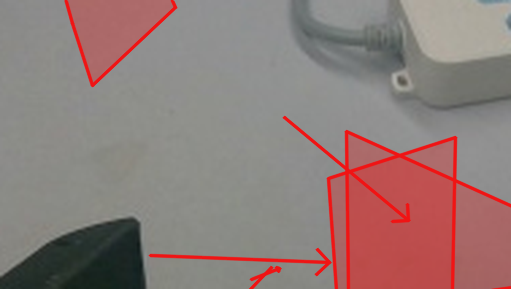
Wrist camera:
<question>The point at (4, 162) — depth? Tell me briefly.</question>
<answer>26.7 centimeters from the camera.</answer>
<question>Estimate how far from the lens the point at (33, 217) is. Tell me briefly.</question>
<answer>Maybe 24.7 centimeters.</answer>
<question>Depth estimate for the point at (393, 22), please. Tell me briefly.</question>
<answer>I'd estimate 26.2 centimeters.</answer>
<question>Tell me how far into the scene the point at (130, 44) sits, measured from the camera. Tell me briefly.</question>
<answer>I'd say 30.6 centimeters.</answer>
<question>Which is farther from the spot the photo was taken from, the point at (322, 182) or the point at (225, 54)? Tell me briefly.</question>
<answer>The point at (225, 54) is deeper.</answer>
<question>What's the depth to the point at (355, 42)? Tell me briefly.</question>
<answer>Roughly 26.6 centimeters.</answer>
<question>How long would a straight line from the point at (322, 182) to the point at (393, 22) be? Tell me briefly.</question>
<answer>8.2 centimeters</answer>
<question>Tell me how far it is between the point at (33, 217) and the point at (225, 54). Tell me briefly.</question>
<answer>approx 11.0 centimeters</answer>
